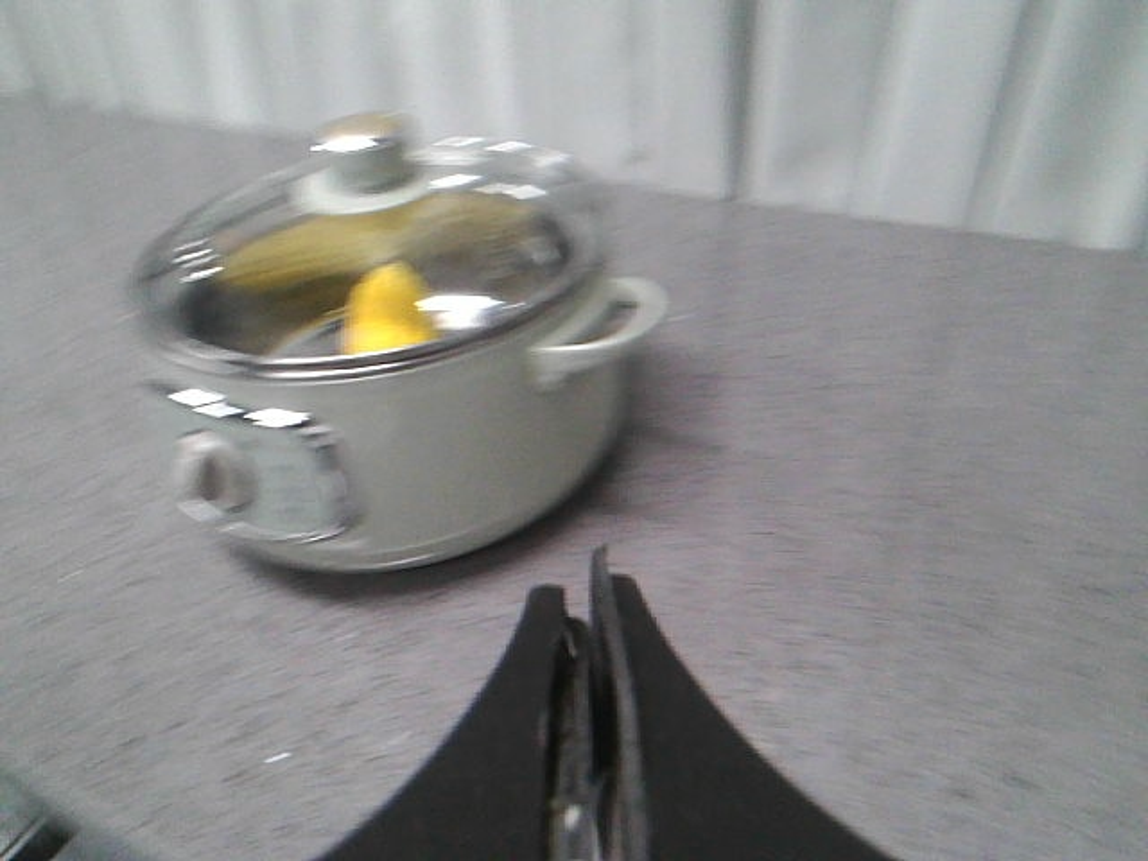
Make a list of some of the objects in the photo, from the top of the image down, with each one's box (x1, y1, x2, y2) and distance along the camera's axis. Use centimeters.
1. silver slow cooker: [136, 115, 665, 570]; 40.0 cm
2. yellow object: [343, 262, 438, 355]; 49.1 cm

